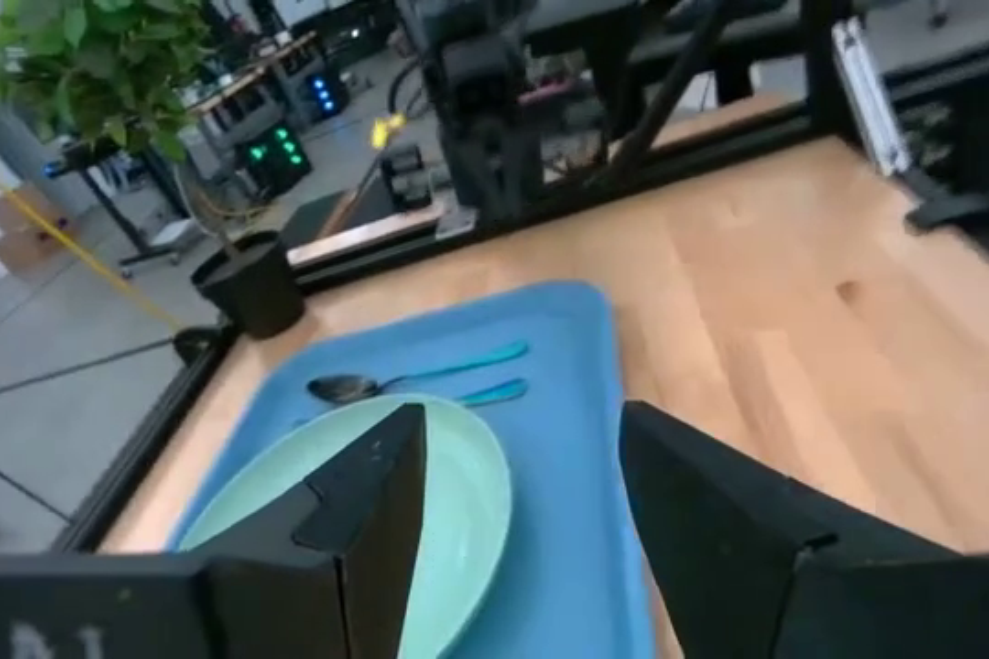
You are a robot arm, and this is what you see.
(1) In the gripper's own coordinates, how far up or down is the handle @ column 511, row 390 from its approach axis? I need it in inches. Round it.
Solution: 6 inches down
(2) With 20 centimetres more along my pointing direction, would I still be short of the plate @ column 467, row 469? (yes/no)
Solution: Yes
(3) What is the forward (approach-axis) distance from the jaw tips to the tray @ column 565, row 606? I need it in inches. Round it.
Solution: ~6 inches
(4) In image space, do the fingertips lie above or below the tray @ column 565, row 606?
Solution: Above
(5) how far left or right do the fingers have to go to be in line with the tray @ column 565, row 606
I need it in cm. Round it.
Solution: 4 centimetres right
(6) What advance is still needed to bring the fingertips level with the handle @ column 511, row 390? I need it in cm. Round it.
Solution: ~33 centimetres
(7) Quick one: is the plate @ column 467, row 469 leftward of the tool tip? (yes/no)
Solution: Yes
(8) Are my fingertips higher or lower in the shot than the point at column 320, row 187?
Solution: Lower
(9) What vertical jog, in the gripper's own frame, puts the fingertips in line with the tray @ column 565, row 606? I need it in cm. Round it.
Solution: 19 centimetres down
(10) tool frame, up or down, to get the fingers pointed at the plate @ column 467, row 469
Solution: Down
